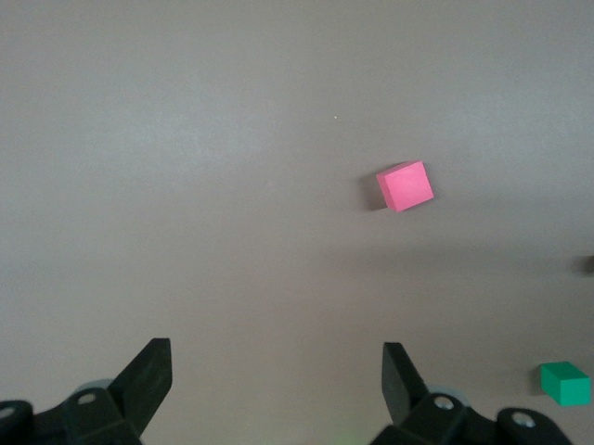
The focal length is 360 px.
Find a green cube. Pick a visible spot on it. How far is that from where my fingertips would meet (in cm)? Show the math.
Where the fingertips would meet: at (277, 362), depth: about 16.4 cm
Green cube: at (563, 382), depth: about 60.1 cm
Ahead = object depth - fingertip depth = 60.1 - 16.4 = 43.7 cm
Right of the fingertips: about 45.5 cm
Down from the fingertips: about 20.1 cm
Straight-line distance = sqrt(ahead^2 + right^2 + down^2) = sqrt(43.7^2 + 45.5^2 + 20.1^2) = 66.2 cm
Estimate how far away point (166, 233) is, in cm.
61.0
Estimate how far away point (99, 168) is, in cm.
59.2
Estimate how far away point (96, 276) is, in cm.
62.4
